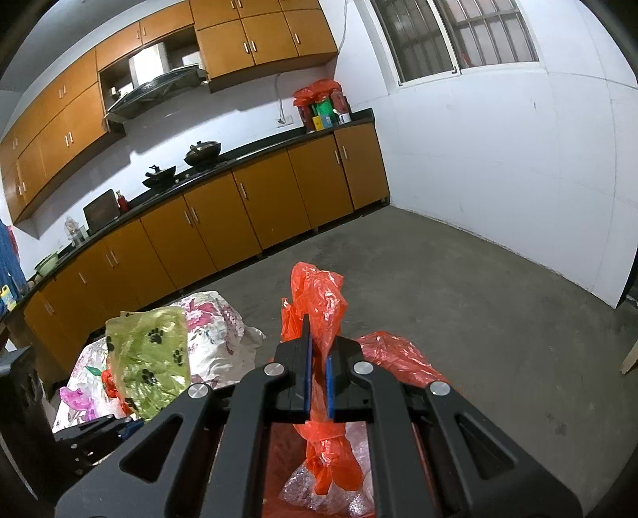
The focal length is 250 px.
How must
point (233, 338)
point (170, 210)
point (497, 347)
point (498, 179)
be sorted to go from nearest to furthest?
1. point (233, 338)
2. point (497, 347)
3. point (498, 179)
4. point (170, 210)

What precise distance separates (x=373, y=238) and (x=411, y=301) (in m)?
0.681

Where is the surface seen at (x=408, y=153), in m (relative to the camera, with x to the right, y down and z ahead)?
(0.638, -0.749, 1.546)

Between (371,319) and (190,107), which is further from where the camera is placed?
(190,107)

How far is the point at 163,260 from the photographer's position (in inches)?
60.58

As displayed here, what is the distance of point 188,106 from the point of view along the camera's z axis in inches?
64.37

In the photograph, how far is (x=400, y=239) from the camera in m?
1.512

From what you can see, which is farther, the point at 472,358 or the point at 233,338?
the point at 472,358

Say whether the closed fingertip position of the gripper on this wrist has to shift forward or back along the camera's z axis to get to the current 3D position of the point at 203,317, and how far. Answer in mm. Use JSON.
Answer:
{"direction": "forward", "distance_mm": 339}

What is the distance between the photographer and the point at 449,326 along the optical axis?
83.7 centimetres

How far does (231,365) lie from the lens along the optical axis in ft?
1.250

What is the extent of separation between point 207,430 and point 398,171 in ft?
6.426

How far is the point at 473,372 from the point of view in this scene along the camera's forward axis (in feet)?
2.069

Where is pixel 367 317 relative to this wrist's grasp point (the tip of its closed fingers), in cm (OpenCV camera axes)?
(21.1, 21.8, 90.9)

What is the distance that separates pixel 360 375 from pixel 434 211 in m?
1.747

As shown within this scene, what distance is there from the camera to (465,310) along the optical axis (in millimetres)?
869

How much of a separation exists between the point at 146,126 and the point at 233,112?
2.706 ft

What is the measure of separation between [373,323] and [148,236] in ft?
5.161

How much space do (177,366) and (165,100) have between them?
235.2 cm

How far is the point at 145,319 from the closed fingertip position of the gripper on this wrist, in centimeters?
16.4

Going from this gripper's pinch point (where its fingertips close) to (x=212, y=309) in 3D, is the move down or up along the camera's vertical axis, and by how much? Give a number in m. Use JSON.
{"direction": "down", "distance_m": 0.075}

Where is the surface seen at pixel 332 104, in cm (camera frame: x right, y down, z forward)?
(12.6, -135.9, 185.1)

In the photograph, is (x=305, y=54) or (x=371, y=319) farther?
(x=305, y=54)

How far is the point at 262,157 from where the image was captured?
1.556 metres

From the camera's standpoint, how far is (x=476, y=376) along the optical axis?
61.4 centimetres

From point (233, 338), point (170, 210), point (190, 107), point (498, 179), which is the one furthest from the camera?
point (190, 107)

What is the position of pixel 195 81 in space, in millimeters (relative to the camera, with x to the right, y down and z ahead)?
(-1033, -1494, 1456)
